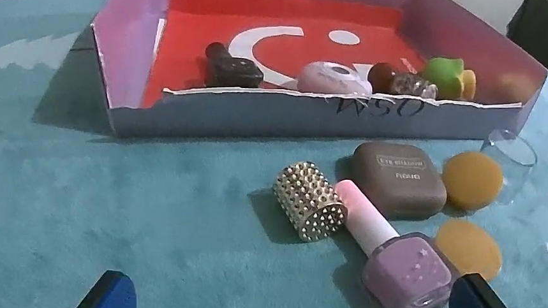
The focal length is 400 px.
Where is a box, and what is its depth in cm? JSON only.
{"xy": [263, 113], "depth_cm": 21.5}
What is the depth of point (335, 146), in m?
0.243
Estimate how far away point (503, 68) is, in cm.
30.6
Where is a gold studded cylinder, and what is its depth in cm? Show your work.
Position in the image: (302, 188)
Edge pixels: (286, 167), (331, 234)
Size in pixels = sqrt((331 - 286)**2 + (234 - 167)**2) = 81 px
True size ~ 3.8 cm
Distance = focal length * true size / size in pixels = 400 * 3.8 / 81 = 18.8 cm
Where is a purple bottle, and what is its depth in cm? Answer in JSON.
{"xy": [405, 275], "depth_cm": 15.2}
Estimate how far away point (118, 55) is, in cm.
21.9
